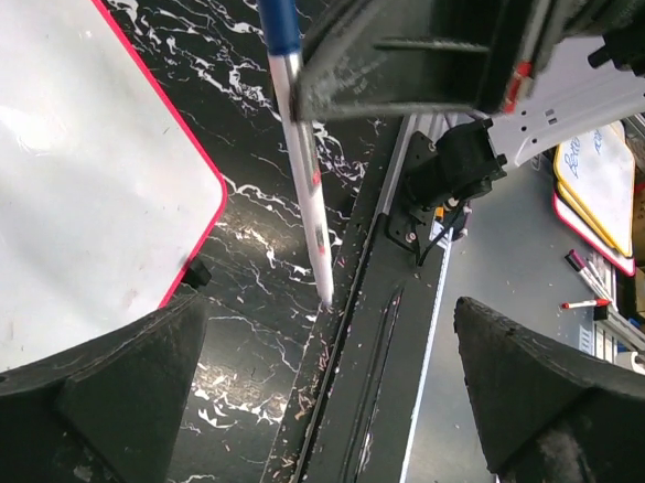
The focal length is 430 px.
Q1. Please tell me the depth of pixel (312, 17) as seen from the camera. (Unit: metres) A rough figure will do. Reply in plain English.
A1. Pixel (312, 17) appears at a camera distance of 0.63 m.

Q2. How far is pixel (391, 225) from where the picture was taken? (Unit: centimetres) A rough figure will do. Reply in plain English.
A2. From where the picture was taken, pixel (391, 225) is about 58 cm away.

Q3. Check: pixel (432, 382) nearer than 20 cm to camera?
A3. No

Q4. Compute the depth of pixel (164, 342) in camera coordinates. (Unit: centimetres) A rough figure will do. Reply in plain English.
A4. The estimated depth of pixel (164, 342) from the camera is 11 cm.

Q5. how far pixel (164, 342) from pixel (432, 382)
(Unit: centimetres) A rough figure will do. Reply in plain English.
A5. The estimated distance from pixel (432, 382) to pixel (164, 342) is 49 cm.

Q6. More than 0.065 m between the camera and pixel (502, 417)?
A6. Yes

